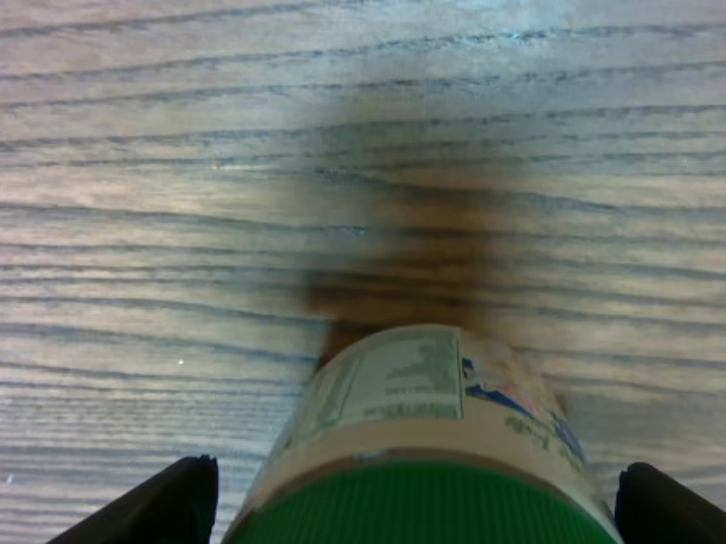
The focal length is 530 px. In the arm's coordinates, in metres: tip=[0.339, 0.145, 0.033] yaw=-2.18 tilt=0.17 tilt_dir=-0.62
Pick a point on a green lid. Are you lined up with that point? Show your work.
Green lid: at (394, 525)
Going straight down, the gripper lands at: (420, 390)
Gap right in the picture ~ -0.003 m
Gap up in the picture ~ 0.015 m (measured parallel to the ground, though from here the point appears below the landing spot)
Picture right, in the arm's axes = (cos(yaw), sin(yaw)) = (cos(-2.18), sin(-2.18)) = (-0.572, -0.820)
Picture up, in the arm's axes = (-sin(yaw), cos(yaw)) = (0.820, -0.572)
Move = gap right * picture right + gap up * picture up = -0.003 * (-0.572, -0.820) + 0.015 * (0.820, -0.572) = (0.014, -0.006) m
New position = tip + move = (0.339, 0.145) + (0.014, -0.006) = (0.353, 0.139) m
Distance to move = sqrt(0.014**2 + (-0.006)**2) = 0.015 m
Lined up (within 0.02 m)? 0.015 < 0.02, so yes
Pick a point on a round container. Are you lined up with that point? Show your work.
Round container: at (421, 490)
Going straight down, the gripper lands at: (420, 390)
Gap right in the picture ~ 0.001 m
Gap up in the picture ~ 0.016 m (measured parallel to the ground, though from here the point appears below the landing spot)
Picture right, in the arm's axes = (cos(yaw), sin(yaw)) = (cos(-2.18), sin(-2.18)) = (-0.572, -0.820)
Picture up, in the arm's axes = (-sin(yaw), cos(yaw)) = (0.820, -0.572)
Move = gap right * picture right + gap up * picture up = 0.001 * (-0.572, -0.820) + 0.016 * (0.820, -0.572) = (0.013, -0.010) m
New position = tip + move = (0.339, 0.145) + (0.013, -0.010) = (0.352, 0.135) m
Distance to move = sqrt(0.013**2 + (-0.010)**2) = 0.016 m
Lined up (within 0.02 m)? 0.016 < 0.02, so yes
